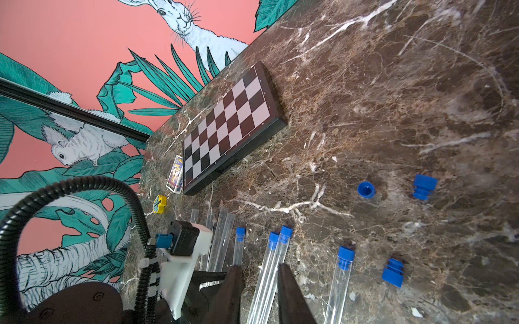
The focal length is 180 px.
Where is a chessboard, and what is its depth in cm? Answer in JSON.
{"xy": [244, 119], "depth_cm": 33.9}
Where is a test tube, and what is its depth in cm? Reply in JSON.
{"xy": [346, 254], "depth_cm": 19.5}
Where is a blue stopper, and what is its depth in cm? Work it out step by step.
Location: (426, 182)
Opposite edges: (420, 199), (427, 176)
Size in pixels = sqrt((427 - 420)^2 + (199 - 176)^2) = 24 px
Real size ≈ 2.1 cm
Distance = focal length * real size / size in pixels = 180 * 2.1 / 24 = 15.8 cm
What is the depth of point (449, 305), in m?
0.150
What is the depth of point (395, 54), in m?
0.222
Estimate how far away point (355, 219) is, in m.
0.209
